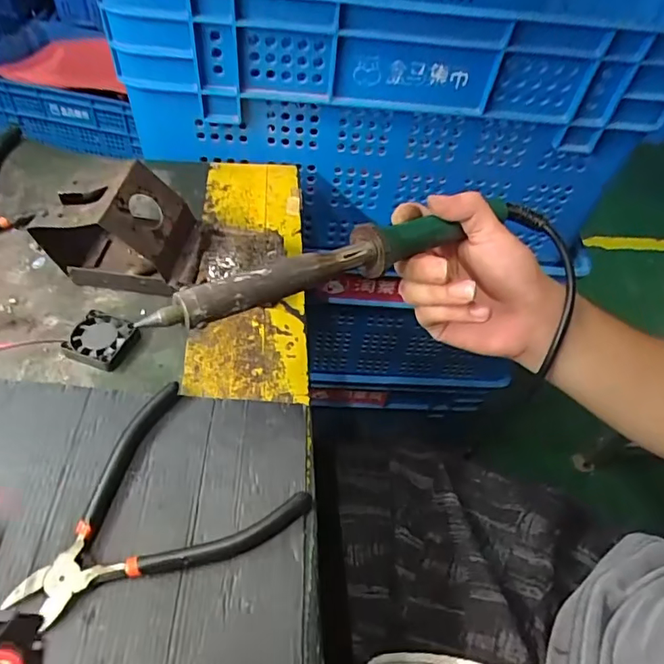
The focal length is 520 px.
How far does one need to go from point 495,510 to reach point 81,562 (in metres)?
0.321

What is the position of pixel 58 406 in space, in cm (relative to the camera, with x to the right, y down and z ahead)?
(-18.1, 5.0, 34.3)

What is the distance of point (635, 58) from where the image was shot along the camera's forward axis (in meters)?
0.468

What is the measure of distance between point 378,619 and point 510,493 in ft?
0.507

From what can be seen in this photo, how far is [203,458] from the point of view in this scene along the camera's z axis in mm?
328

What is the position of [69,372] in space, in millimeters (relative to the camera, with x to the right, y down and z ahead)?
(-185, 29, 363)

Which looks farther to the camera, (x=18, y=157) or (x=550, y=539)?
(x=18, y=157)

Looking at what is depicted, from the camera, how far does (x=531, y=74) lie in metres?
0.489

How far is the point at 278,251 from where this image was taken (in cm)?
43.4

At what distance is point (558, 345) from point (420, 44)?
298 millimetres

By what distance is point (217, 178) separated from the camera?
520 millimetres

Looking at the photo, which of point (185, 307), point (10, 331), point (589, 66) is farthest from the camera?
point (589, 66)

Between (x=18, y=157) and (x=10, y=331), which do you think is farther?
(x=18, y=157)

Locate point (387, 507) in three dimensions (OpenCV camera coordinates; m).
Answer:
(0.048, 0.154, 0.453)

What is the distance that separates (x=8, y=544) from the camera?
28.6 centimetres

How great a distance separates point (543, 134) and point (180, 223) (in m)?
0.384

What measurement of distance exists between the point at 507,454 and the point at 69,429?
1.022 metres

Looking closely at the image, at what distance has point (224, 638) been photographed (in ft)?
0.879

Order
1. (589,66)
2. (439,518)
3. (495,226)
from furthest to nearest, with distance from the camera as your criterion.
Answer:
(589,66)
(439,518)
(495,226)

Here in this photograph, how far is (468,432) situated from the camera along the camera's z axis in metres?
1.128

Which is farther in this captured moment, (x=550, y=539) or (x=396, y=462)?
(x=396, y=462)

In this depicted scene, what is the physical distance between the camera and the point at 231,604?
27.9cm

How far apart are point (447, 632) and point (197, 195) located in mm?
432
